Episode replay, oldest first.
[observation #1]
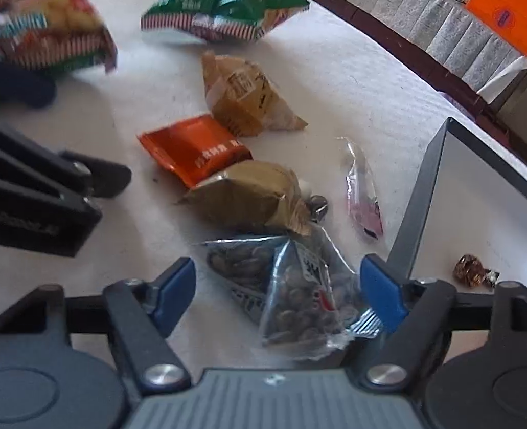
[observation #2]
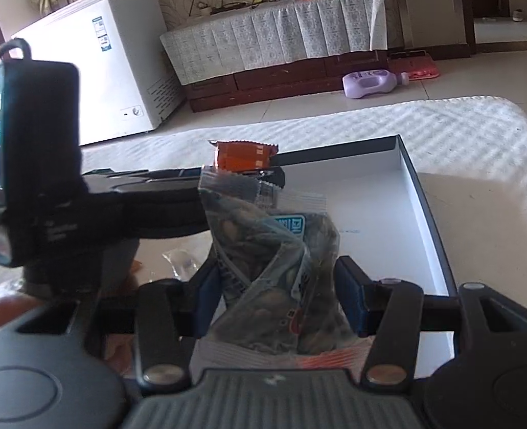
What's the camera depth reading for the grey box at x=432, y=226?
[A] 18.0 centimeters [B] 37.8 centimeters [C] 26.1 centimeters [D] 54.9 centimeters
C
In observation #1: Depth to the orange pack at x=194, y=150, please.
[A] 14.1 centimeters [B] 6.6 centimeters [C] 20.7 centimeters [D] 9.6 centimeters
C
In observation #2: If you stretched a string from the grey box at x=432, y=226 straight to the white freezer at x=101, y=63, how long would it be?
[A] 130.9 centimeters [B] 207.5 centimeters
B
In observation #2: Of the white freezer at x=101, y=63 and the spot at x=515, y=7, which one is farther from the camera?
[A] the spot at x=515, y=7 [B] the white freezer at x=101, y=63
A
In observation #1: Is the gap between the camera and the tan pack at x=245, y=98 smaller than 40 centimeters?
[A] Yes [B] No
A
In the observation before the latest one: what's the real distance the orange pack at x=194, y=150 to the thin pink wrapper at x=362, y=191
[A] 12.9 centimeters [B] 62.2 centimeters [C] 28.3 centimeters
A
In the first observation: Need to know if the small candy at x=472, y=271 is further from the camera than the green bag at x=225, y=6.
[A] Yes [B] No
B
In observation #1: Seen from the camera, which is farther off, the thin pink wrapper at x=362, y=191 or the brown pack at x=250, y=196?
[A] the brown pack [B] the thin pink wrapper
B
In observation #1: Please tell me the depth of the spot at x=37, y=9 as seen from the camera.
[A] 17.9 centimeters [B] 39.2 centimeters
A
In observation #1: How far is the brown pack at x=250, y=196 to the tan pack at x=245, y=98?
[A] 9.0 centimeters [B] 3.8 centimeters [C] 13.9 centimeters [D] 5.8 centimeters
A
